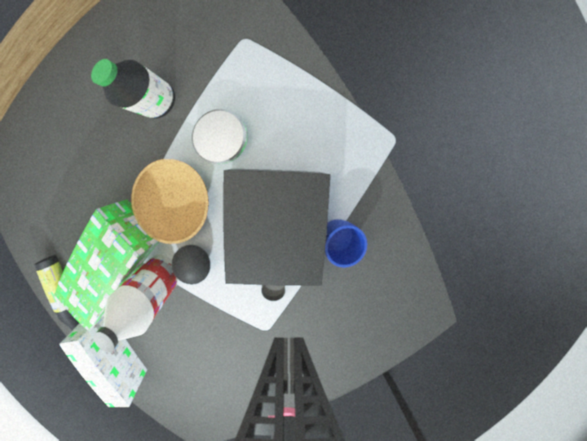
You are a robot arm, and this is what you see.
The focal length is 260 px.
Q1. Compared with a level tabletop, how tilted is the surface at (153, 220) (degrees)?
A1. 45

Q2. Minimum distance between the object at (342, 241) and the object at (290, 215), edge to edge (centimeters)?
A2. 0.4

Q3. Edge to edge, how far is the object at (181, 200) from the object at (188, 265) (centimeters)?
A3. 0.9

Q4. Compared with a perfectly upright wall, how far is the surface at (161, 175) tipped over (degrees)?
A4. 51

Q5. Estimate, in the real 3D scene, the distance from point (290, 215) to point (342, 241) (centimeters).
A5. 14.0

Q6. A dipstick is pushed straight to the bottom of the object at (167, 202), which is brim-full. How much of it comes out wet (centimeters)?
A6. 3.8

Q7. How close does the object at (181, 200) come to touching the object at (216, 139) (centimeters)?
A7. 2.0

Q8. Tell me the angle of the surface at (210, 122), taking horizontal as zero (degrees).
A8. 0

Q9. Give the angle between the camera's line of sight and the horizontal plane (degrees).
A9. 76

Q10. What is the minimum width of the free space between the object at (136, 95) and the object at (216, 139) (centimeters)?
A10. 6.3

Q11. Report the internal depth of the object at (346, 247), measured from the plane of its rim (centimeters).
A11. 5.9

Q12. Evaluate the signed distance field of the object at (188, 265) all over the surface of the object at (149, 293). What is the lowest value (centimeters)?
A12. 0.9

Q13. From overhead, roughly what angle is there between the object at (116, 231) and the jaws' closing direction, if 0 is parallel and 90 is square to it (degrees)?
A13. 45

